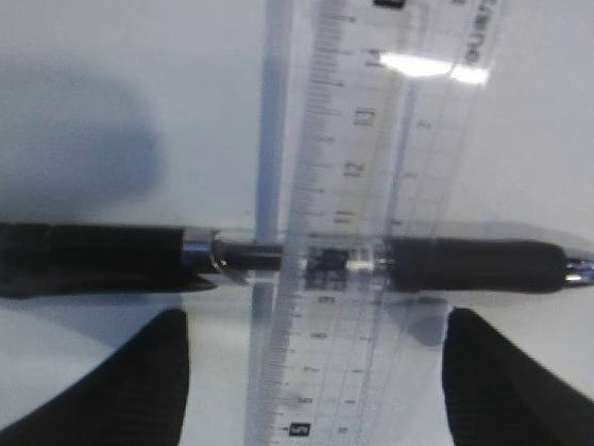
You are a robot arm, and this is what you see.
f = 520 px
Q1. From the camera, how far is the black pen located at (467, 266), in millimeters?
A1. Its depth is about 112 millimeters.

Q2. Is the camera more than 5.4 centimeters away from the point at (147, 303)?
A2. Yep.

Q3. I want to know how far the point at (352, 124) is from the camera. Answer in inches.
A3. 4.0 inches.

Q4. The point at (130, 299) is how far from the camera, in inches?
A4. The point at (130, 299) sits about 4.6 inches away.

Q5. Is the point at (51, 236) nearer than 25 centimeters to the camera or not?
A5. Yep.

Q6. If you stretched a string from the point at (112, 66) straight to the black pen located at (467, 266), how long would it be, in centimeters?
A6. Just about 8.1 centimeters.

